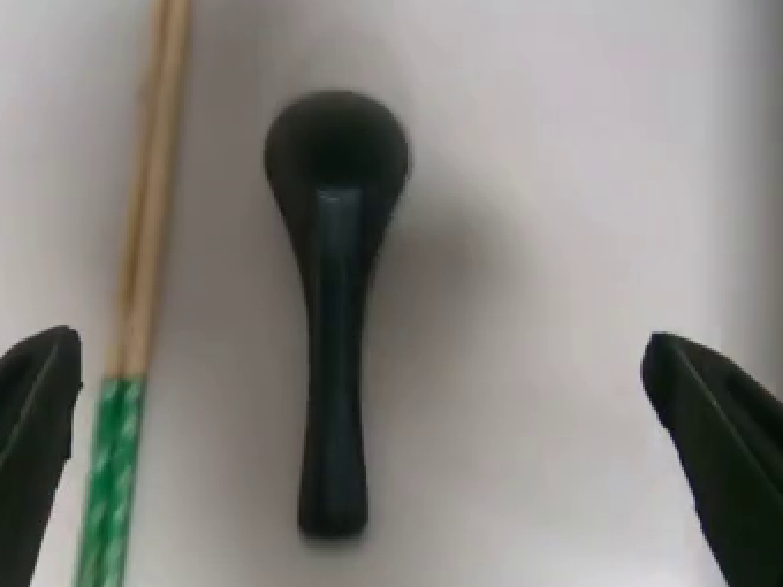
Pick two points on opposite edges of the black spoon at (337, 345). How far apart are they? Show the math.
Actual span ≈ 13.7 cm
Endpoints: (337, 93), (337, 537)
Apparent span = 537 - 93 = 444 px
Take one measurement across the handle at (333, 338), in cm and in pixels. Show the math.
Actual span ≈ 10.6 cm
Endpoints: (333, 189), (333, 537)
Apparent span = 537 - 189 = 348 px
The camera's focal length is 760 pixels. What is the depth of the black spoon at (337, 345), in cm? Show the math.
Depth = focal length * actual span / apparent span = 760 * 13.7 / 444 = 23.5 cm
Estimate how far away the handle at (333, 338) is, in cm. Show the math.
Depth = focal length * actual span / apparent span = 760 * 10.6 / 348 = 23.1 cm
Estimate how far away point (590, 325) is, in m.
0.239
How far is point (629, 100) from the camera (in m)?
0.243
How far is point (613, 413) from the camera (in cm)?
23.7
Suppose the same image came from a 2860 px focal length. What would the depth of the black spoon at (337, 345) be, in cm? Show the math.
Depth = focal length * actual span / apparent span = 2860 * 13.7 / 444 = 88.2 cm
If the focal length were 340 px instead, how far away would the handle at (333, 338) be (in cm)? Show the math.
Depth = focal length * actual span / apparent span = 340 * 10.6 / 348 = 10.4 cm
